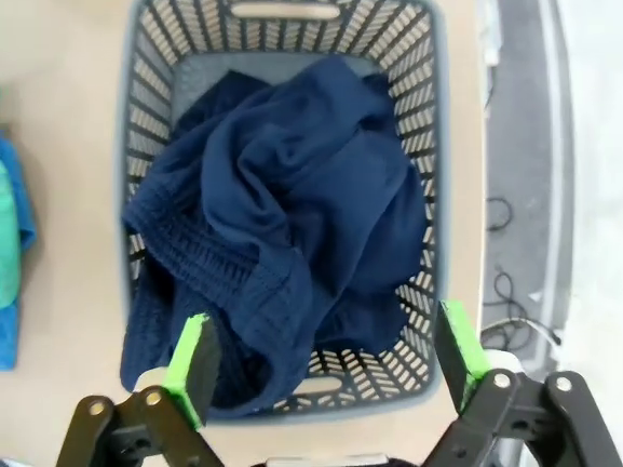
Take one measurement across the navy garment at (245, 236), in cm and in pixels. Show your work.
True span ≈ 18.5 cm
Opposite edges: (141, 235), (421, 239)
Apparent span = √((421 - 141)² + (239 - 235)²) = 280 px
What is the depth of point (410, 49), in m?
0.292
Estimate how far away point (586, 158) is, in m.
1.331
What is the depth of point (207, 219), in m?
0.208
